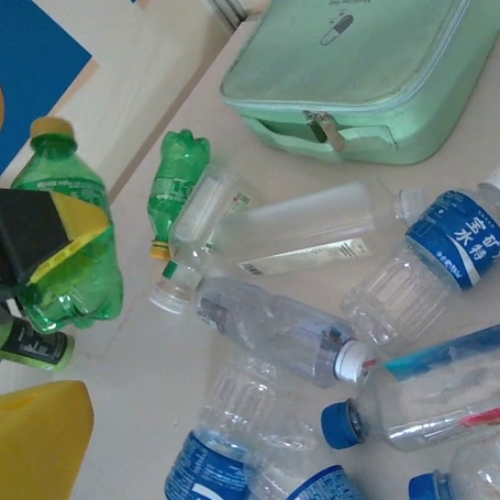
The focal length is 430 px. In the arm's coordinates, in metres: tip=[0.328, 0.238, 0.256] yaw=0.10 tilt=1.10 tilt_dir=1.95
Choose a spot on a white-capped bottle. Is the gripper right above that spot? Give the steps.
White-capped bottle: pixel (457, 239)
Going straight down, the gripper lands at: (470, 475)
Error right in the image ≈ 0.022 m, ignoring height (the point only appears left of the landing spot because of the viewpoint)
Error up in the image ≈ 0.141 m
Image right, in the arm's axes = (cos(yaw), sin(yaw)) = (cos(0.10), sin(0.10)) = (0.995, 0.100)
Image up, in the arm's axes = (-sin(yaw), cos(yaw)) = (-0.100, 0.995)
Move = error right × image right + error up × image up = 0.022 × (0.995, 0.100) + 0.141 × (-0.100, 0.995) = (0.008, 0.142) m
New position = tip + move = (0.328, 0.238) + (0.008, 0.142) = (0.336, 0.380) m
Distance to move = √(0.008² + 0.142²) = 0.142 m
Lined up (within 0.02 m)? 0.142 ≥ 0.02, so no
